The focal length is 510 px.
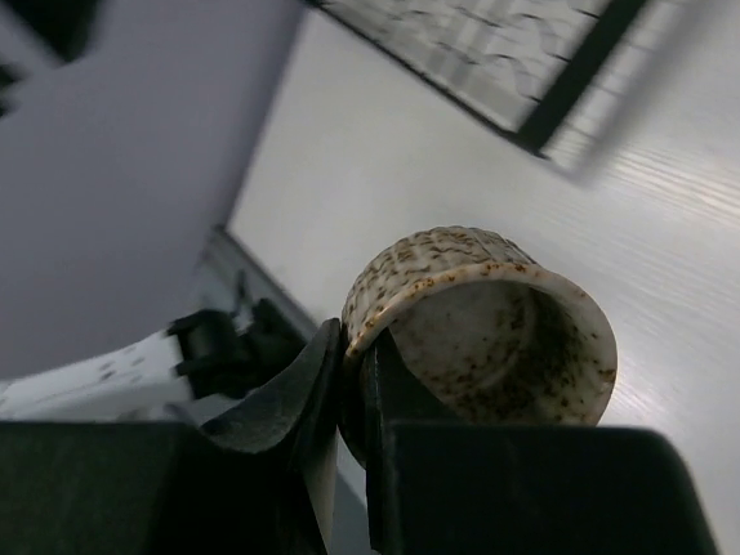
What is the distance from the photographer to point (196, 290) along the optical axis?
2.709ft

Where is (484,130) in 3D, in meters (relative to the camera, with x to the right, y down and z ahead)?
(0.104, -0.134, 0.457)

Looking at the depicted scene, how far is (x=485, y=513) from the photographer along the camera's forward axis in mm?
30

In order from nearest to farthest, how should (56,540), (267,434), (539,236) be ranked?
1. (56,540)
2. (267,434)
3. (539,236)

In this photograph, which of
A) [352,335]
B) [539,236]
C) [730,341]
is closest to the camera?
[352,335]

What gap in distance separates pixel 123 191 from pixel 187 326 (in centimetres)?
29.0

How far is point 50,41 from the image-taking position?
22.7cm

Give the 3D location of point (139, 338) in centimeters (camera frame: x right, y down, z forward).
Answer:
(-37.9, 10.0, 83.5)

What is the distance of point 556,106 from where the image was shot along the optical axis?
1.191 ft

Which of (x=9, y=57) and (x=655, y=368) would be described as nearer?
(x=655, y=368)

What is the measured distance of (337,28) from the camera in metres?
0.624

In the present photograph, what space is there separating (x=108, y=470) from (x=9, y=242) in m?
0.762

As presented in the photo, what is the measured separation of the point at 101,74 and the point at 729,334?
69.2 cm

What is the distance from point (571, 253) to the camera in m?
0.390

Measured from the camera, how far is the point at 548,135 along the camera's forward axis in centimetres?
38.2

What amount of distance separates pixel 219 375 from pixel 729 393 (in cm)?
42.5

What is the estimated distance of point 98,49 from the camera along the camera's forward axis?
1.962 feet

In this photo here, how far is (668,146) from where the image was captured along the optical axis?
0.347 m

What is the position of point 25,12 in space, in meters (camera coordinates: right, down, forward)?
(-0.151, -0.117, 0.219)

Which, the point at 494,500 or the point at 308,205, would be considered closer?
the point at 494,500

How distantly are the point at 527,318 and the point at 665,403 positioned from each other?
0.239 metres

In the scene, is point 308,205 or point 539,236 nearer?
point 539,236

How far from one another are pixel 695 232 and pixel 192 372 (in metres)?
0.440
